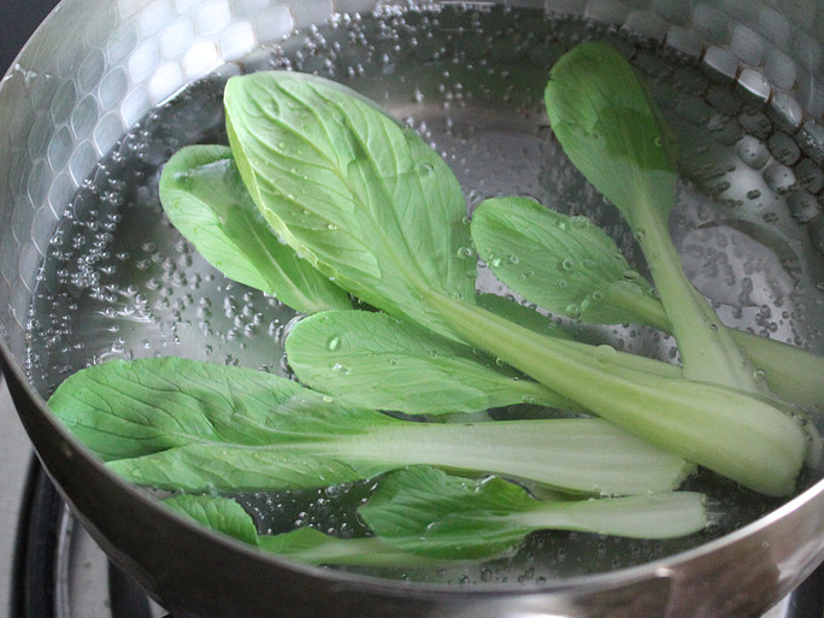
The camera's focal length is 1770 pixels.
nearest pick (the surface at (554, 353), the surface at (492, 100)) ... the surface at (554, 353)
the green leafy vegetable at (319, 435) camera distance ... 31.9 cm
the bok choy at (430, 270) distance to camera ... 34.5 cm
spatial distance the bok choy at (430, 270) to the surface at (723, 451) ... 6.8 cm
viewer distance to the surface at (723, 451) ... 31.7 cm
the surface at (760, 18) distance from the green leafy vegetable at (319, 435) ... 12.3 cm
the surface at (760, 18) depth ... 35.4 cm
